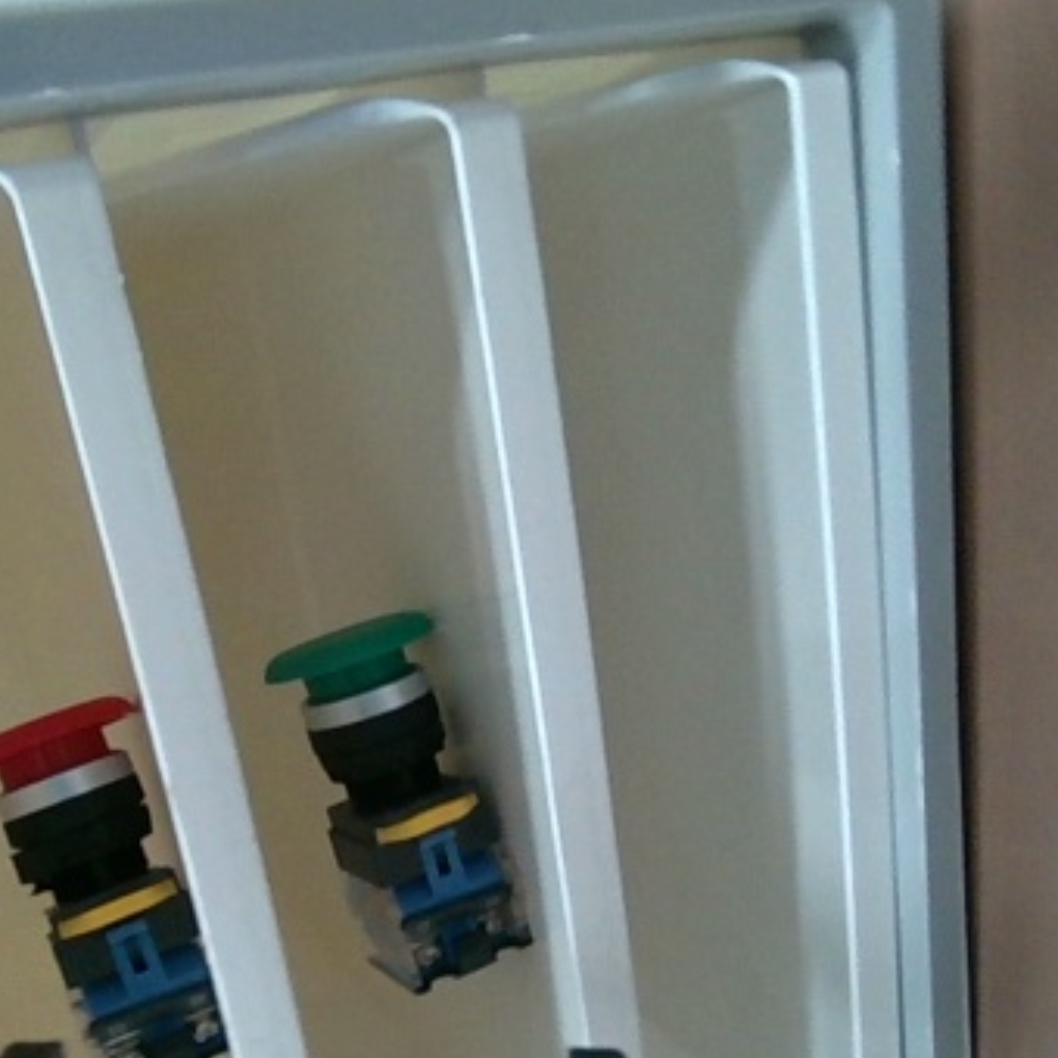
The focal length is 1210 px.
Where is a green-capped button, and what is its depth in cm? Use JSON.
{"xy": [353, 658], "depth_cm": 25.6}
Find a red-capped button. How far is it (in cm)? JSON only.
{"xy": [54, 742], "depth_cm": 24.8}
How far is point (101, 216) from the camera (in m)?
0.164
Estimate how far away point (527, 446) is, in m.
0.199
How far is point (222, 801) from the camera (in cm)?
18.4
